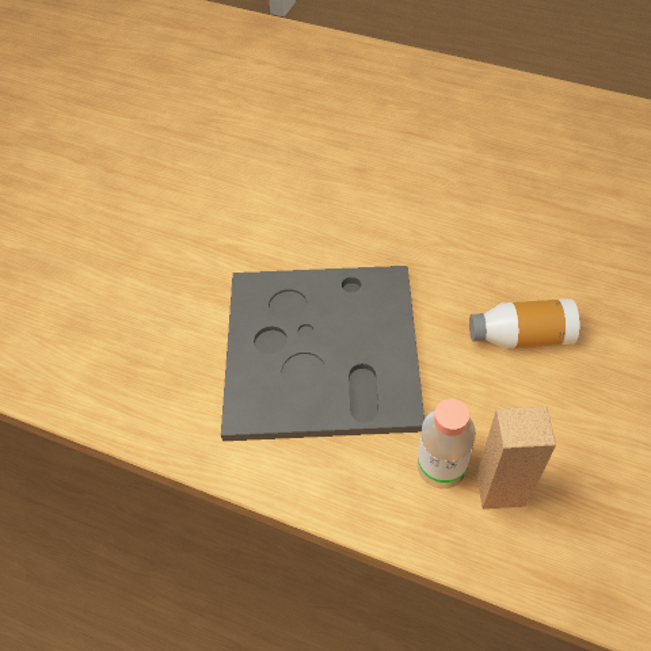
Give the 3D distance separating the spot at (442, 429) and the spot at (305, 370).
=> approx. 0.199 metres
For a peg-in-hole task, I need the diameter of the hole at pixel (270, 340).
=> approx. 0.037 metres
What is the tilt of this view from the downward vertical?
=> approx. 35 degrees
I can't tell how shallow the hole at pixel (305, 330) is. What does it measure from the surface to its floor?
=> approx. 0.004 metres
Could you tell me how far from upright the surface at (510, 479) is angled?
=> approx. 0 degrees
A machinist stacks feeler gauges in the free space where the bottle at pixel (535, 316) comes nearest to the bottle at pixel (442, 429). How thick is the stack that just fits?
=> approx. 0.117 metres
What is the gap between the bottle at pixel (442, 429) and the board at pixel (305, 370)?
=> approx. 0.016 metres
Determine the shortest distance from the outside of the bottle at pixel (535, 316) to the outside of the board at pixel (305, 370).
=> approx. 0.061 metres
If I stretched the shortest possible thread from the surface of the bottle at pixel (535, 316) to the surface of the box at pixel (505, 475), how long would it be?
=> approx. 0.136 metres
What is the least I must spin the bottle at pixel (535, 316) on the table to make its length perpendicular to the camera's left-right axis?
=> approx. 88 degrees
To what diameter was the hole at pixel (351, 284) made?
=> approx. 0.023 metres
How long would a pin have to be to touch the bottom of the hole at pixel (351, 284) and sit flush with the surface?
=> approx. 0.011 metres
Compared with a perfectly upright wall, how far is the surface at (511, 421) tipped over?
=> approx. 90 degrees
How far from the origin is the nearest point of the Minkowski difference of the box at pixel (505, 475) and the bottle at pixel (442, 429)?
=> approx. 0.010 metres
